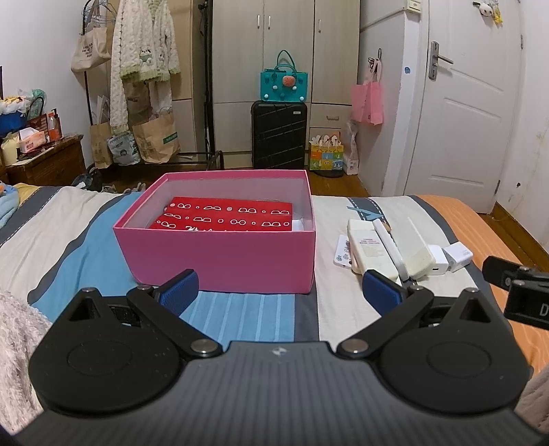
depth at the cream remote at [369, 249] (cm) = 38.1
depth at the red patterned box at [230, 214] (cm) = 46.7
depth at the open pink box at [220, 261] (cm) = 31.9
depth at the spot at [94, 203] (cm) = 58.5
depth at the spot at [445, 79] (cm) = 103.2
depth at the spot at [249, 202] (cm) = 49.3
